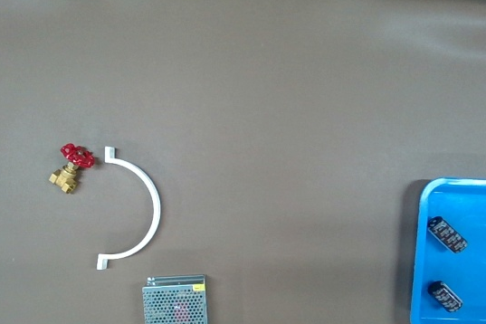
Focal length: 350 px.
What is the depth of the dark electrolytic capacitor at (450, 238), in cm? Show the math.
True span ≈ 7.1 cm
Endpoints: (430, 219), (463, 250)
Apparent span = √((463 - 430)² + (250 - 219)²) = 45 px
Distance from the camera = focal length · true span / apparent span = 350 · 7.1 / 45 = 55.2 cm
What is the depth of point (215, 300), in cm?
59.2
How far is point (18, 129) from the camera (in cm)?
57.0
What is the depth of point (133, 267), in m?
0.587
